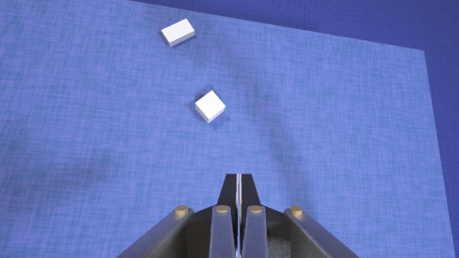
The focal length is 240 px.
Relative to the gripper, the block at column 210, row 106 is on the left.
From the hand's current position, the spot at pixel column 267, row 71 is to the right.
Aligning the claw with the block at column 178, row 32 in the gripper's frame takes 12.0 centimeters to the left and 17.7 centimeters up.
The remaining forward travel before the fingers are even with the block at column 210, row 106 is 29.0 centimeters.
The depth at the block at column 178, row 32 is 47.5 centimeters.
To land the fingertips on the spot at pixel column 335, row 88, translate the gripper 20.9 centimeters to the right, 6.9 centimeters up and 38.8 centimeters forward.
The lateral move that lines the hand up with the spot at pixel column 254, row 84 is 3.1 centimeters to the right.
